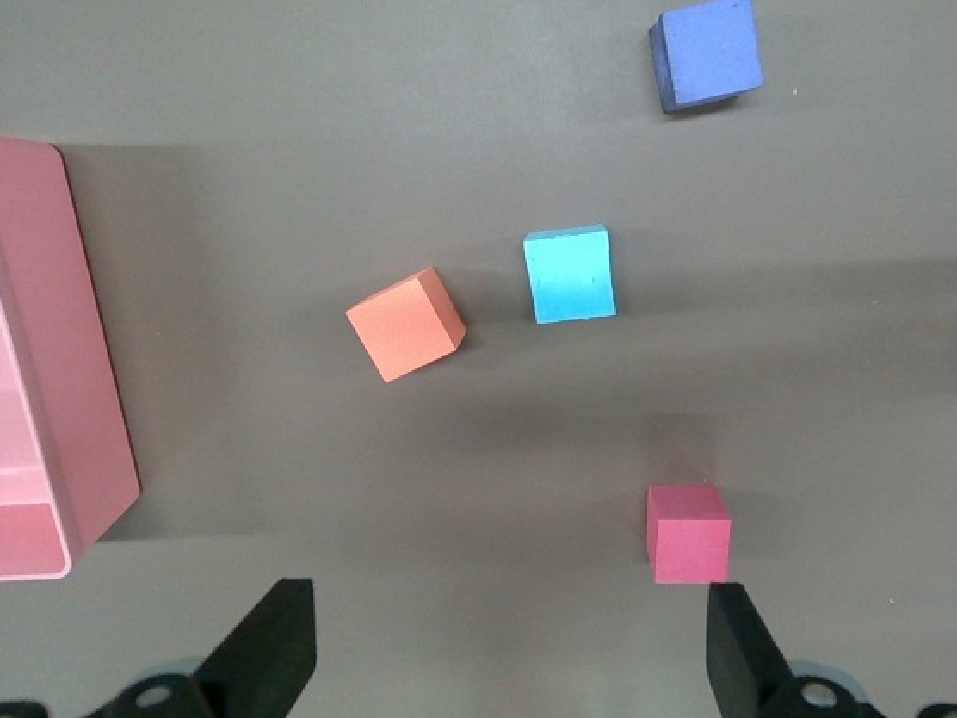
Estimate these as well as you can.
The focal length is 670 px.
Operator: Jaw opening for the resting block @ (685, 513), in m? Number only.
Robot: 0.066
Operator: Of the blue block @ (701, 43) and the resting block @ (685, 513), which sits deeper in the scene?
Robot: resting block
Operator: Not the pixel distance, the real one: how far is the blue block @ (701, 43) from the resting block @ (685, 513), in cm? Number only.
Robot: 35.0
